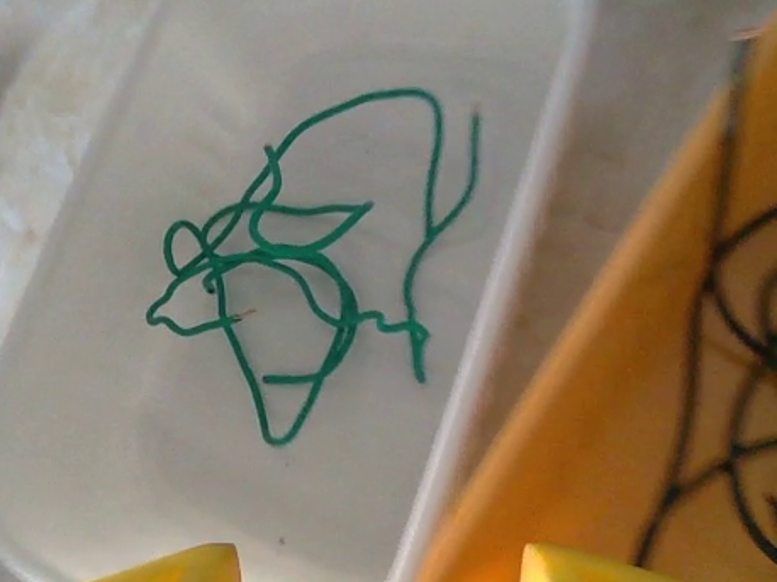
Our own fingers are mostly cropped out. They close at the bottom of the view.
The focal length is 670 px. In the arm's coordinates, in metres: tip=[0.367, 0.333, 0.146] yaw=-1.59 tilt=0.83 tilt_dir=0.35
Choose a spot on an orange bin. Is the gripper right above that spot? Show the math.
Orange bin: pixel (570, 475)
Going straight down, the gripper lands at: (507, 560)
Gap right in the picture ≈ 0.015 m
Gap up in the picture ≈ 0.023 m
Picture right, in the arm's axes = (cos(yaw), sin(yaw)) = (cos(-1.59), sin(-1.59)) = (-0.019, -1.000)
Picture up, in the arm's axes = (-sin(yaw), cos(yaw)) = (1.000, -0.019)
Move = gap right × picture right + gap up × picture up = 0.015 × (-0.019, -1.000) + 0.023 × (1.000, -0.019) = (0.023, -0.015) m
Goal = tip + move = (0.367, 0.333) + (0.023, -0.015) = (0.390, 0.318) m
Length of the move = √(0.023² + (-0.015)²) = 0.027 m
Lined up (within 0.02 m)? 0.027 ≥ 0.02, so no
